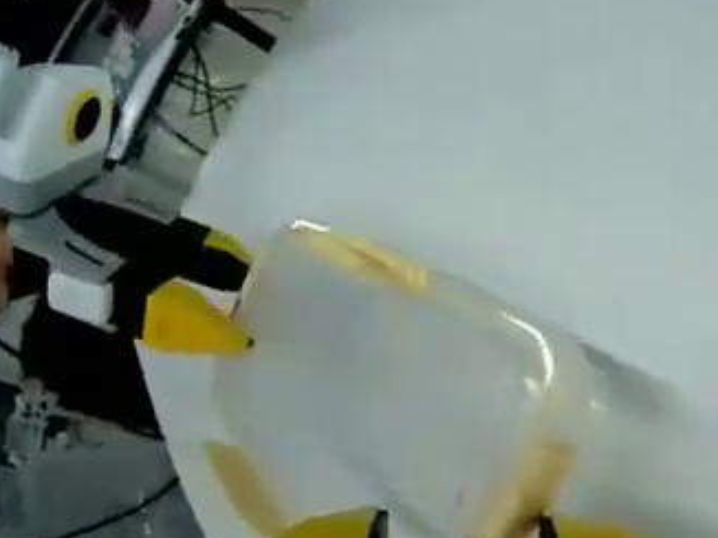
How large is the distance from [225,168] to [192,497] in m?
0.40

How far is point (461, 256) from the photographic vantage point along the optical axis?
23.4 centimetres

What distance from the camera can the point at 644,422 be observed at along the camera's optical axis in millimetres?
139

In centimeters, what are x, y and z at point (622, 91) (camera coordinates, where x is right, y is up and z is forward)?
(12.6, 9.3, 19.5)

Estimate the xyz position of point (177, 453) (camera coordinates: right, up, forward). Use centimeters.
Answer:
(-19.0, -17.6, 42.0)

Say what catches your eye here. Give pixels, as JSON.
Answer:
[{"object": "container", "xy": [382, 393]}]

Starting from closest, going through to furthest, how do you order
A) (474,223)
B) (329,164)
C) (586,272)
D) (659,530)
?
(659,530) → (586,272) → (474,223) → (329,164)

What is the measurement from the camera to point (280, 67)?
60.1cm

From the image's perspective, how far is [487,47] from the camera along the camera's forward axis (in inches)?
11.23

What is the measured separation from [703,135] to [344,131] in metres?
0.28

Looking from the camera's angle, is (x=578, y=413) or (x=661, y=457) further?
(x=578, y=413)

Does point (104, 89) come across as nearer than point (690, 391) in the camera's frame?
No

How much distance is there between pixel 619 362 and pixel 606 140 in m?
0.11

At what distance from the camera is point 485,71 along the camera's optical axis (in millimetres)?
276

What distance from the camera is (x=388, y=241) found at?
0.28 meters

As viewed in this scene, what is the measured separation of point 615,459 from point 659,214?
10.1cm

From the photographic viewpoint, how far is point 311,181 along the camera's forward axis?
386mm

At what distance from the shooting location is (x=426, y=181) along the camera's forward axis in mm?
276
